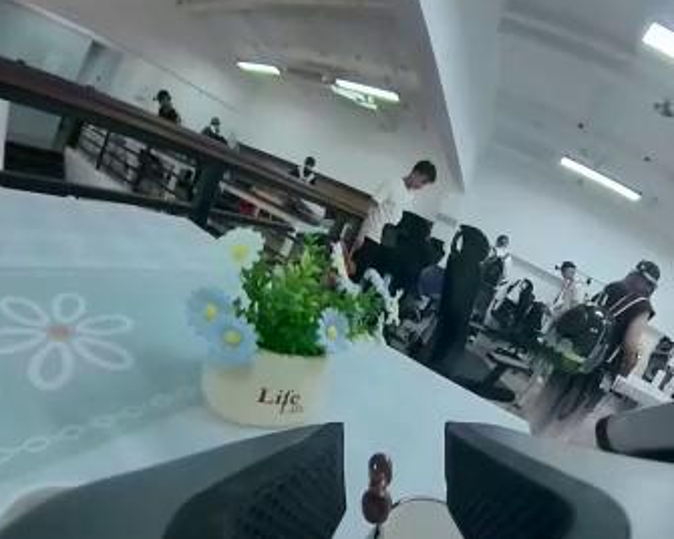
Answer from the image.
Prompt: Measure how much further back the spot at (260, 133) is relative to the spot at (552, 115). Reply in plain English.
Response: Approximately 3190 millimeters.

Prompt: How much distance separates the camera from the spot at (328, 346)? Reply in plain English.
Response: Approximately 235 millimeters.

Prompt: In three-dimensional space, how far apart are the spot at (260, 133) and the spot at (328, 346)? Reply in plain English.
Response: Somewhere around 7096 millimeters.

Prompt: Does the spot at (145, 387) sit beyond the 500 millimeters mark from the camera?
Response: No.

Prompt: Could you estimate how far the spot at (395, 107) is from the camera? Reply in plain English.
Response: Looks like 5188 millimeters.

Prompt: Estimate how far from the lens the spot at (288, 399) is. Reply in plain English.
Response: Roughly 274 millimeters from the viewpoint.

